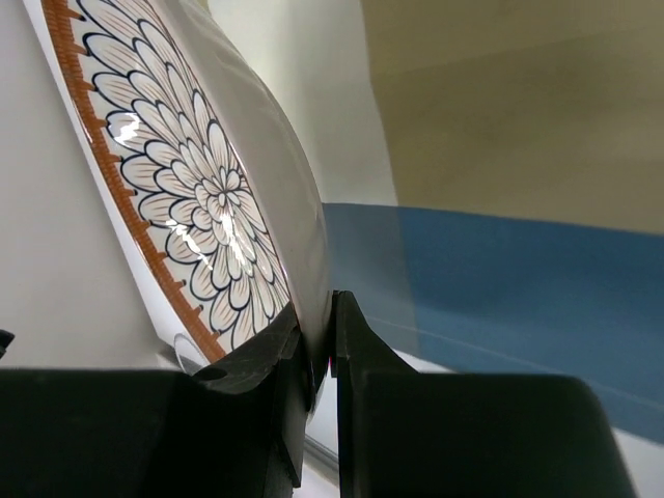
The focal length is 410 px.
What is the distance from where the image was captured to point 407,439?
30 millimetres

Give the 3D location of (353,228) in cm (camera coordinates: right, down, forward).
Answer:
(0.8, -1.2, 28.7)

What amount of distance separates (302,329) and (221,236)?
14.0 cm

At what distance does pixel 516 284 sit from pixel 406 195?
0.079m

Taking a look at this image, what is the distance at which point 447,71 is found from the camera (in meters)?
0.197

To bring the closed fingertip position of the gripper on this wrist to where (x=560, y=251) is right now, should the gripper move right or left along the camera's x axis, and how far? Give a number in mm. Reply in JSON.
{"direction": "right", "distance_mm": 110}

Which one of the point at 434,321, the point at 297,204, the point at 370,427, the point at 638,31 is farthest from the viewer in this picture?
the point at 434,321

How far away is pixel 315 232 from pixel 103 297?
0.764 metres

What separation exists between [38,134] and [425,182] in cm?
68.9

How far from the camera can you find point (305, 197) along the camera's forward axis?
11.0cm

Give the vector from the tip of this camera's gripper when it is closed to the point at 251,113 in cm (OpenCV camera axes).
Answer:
(-1.5, -5.0, -5.5)

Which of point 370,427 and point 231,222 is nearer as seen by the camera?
point 370,427

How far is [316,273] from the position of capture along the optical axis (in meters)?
0.111

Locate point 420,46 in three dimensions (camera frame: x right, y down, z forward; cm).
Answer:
(4.0, -10.0, 20.2)

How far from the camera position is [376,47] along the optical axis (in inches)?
8.61

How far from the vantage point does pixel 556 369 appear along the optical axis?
0.217m

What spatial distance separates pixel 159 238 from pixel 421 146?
16.6 cm

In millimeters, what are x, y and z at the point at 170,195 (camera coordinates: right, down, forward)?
(-99, -29, 236)

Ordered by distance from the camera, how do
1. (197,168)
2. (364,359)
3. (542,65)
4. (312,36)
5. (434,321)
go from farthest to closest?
(434,321)
(312,36)
(197,168)
(542,65)
(364,359)

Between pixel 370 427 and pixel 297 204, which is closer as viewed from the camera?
pixel 370 427

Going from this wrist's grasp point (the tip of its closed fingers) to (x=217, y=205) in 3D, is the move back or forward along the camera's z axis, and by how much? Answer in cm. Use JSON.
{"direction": "forward", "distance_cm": 6.8}

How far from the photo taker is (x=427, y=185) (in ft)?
0.755

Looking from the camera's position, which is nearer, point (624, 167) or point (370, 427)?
point (370, 427)

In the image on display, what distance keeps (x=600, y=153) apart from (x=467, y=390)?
0.171m

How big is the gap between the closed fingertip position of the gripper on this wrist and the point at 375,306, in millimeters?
158

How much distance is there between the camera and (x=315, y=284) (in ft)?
0.360

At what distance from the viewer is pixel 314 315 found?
109 millimetres
